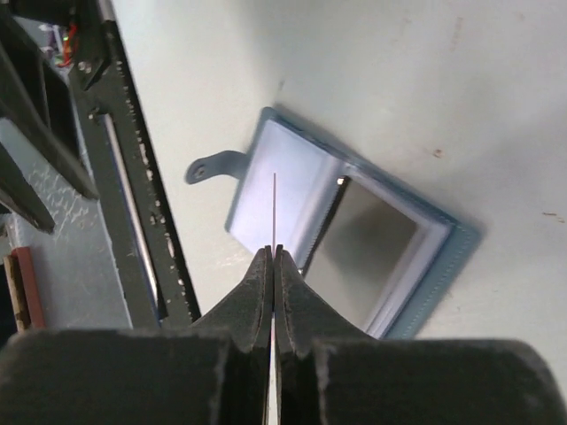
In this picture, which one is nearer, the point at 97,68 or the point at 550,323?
the point at 550,323

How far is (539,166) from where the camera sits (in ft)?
0.555

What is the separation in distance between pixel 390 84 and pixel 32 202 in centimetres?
19.3

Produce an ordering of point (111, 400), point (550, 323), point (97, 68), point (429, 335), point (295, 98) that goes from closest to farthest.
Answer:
point (111, 400)
point (550, 323)
point (429, 335)
point (295, 98)
point (97, 68)

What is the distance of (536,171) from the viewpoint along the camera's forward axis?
0.558 ft

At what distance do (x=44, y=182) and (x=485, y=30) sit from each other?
611 mm

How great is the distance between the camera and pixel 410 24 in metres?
0.198

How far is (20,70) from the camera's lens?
0.612ft

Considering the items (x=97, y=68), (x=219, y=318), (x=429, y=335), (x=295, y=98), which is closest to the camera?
(x=219, y=318)

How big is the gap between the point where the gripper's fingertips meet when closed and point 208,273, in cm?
20.2

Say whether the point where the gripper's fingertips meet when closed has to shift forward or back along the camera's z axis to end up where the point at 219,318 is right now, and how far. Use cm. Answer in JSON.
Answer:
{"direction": "back", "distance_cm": 6.8}

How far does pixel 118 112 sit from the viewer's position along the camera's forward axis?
0.406 metres

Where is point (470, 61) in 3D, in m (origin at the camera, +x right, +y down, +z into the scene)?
(0.089, -0.072, 0.182)

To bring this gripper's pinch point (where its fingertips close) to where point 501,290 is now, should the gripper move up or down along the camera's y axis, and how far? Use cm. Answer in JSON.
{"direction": "down", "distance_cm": 2.1}

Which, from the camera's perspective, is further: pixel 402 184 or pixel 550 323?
pixel 402 184

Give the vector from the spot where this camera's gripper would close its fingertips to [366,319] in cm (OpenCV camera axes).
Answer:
(5.1, 4.4, 7.1)

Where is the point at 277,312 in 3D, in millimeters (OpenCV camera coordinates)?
(-1, 23, 86)

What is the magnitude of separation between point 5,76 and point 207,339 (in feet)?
0.594

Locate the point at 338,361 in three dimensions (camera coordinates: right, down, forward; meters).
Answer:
(0.005, 0.012, 0.032)

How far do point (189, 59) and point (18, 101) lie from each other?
0.594 feet

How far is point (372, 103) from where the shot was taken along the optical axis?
21.7 cm

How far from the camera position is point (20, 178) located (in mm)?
188

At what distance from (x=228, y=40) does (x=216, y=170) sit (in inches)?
3.90

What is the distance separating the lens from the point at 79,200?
0.496m

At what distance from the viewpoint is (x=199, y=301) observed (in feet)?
1.160

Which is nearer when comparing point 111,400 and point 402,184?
point 111,400

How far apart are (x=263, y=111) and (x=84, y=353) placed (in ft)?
0.801
